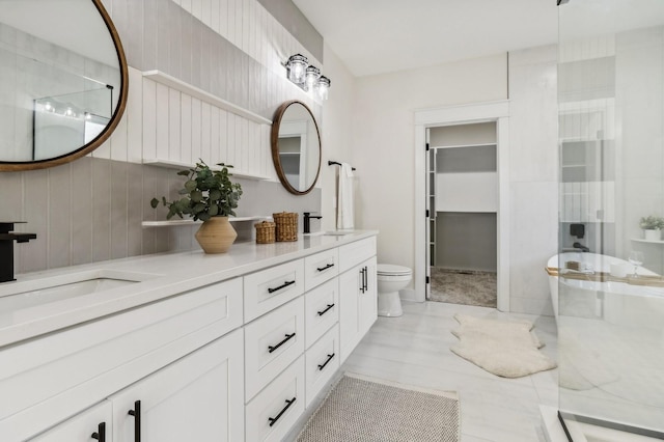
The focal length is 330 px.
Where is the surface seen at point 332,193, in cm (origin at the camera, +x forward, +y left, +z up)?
(328, -1, 27)

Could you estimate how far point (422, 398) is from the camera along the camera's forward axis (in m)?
1.88

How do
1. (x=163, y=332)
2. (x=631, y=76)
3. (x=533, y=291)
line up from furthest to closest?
(x=533, y=291) → (x=631, y=76) → (x=163, y=332)

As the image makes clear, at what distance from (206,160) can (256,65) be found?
80cm

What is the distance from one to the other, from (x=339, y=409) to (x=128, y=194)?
149 cm

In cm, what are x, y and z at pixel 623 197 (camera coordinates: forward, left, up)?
(131, -116, 9)

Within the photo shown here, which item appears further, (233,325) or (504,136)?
(504,136)

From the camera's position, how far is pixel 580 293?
4.94ft

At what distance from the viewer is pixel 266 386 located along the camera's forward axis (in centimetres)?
123

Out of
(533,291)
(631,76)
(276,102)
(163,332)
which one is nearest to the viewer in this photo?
(163,332)

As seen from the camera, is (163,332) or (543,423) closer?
(163,332)

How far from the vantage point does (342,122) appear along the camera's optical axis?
12.0 feet

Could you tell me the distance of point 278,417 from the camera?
1.29 meters

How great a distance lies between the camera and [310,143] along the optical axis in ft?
9.04

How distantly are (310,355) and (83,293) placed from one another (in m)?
0.98

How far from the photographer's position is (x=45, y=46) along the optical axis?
3.37 ft

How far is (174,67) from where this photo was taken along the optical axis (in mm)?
1480

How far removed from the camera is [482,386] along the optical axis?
202cm

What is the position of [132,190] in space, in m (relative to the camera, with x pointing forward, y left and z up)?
(1.30, 0.79, 0.12)

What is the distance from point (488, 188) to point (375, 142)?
2149mm

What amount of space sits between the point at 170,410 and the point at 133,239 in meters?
0.73

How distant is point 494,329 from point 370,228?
1685mm
